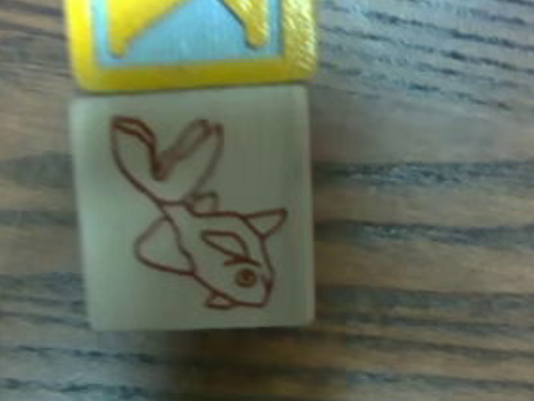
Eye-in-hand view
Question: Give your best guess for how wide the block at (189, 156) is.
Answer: Approx. 2.9 cm

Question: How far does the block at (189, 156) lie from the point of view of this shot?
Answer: Approx. 7.6 cm

